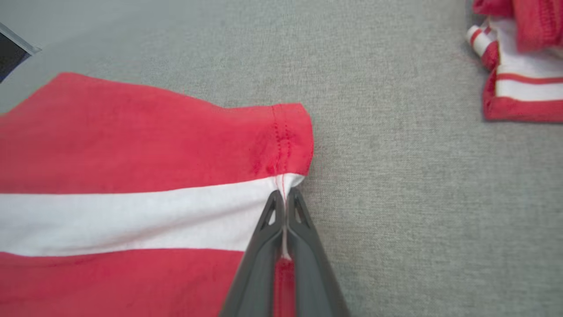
Estimate depth: point x=418, y=236. Report lengths in mm. A rough figure will do. Reply in plain English.
The distance between the lens and point x=418, y=236 is 106 mm.
Verify: point x=398, y=241 has smaller depth from the camera than point x=342, y=131. (Y/N)
Y
Please tell me the depth of point x=330, y=109 as seen from the camera. Report lengths in mm. A rough figure will do. Reply in plain English.
The camera depth at point x=330, y=109 is 142 mm.
I want to know how far point x=398, y=241 is from point x=257, y=16. Report lengths in mm. A rough figure will do. Reply in plain English.
The distance separating point x=398, y=241 and point x=257, y=16 is roughly 228 mm.
Which is at less depth: point x=200, y=21 or point x=347, y=272? Reply in plain English.
In the comparison between point x=200, y=21 and point x=347, y=272, the closer to the camera is point x=347, y=272.
